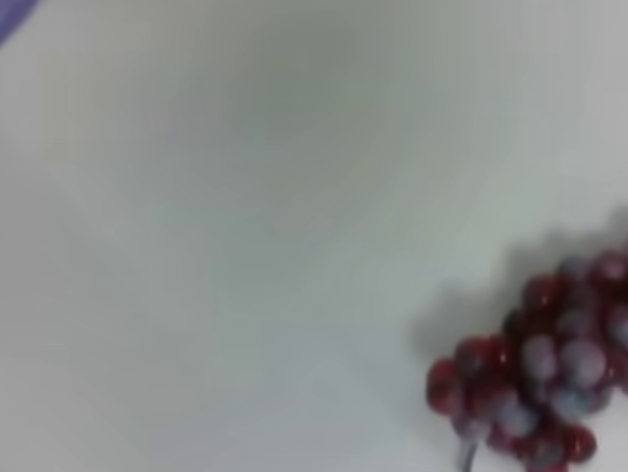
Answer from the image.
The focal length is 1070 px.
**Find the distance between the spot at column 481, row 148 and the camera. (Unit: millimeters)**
514 mm

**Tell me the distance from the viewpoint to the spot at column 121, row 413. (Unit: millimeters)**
498 mm

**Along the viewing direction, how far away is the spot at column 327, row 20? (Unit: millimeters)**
541 mm

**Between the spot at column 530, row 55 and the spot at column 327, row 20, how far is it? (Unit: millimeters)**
102 mm

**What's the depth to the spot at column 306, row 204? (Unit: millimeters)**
516 mm

